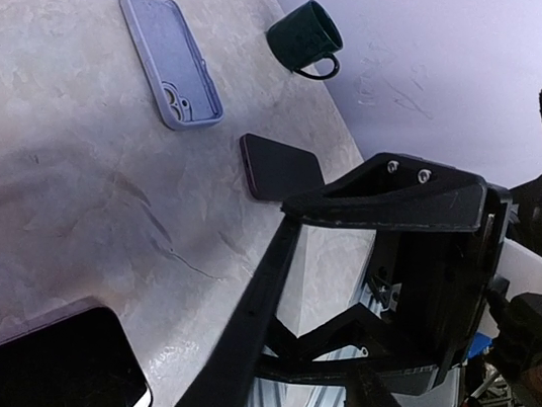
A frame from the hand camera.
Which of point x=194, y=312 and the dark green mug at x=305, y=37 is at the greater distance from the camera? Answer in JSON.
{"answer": "dark green mug at x=305, y=37"}
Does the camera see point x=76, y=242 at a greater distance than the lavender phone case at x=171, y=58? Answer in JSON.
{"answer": false}
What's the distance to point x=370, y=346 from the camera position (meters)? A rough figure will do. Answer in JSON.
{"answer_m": 0.18}
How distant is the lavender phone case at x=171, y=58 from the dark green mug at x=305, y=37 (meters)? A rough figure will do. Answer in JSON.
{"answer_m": 0.24}
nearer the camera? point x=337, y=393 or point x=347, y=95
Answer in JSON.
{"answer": "point x=337, y=393"}
